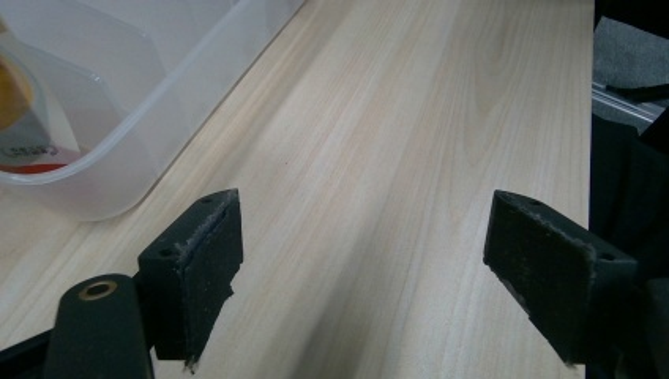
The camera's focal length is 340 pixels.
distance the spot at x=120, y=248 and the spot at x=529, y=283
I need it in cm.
About 15.4 cm, straight-line.
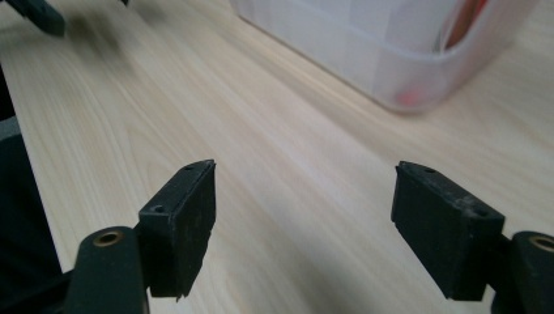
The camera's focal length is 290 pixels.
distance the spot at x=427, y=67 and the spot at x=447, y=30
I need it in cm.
About 1.8 cm, straight-line.
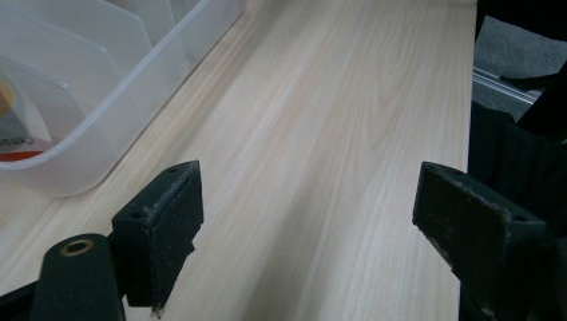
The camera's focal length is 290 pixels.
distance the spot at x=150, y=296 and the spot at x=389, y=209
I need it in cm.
About 14.9 cm, straight-line.
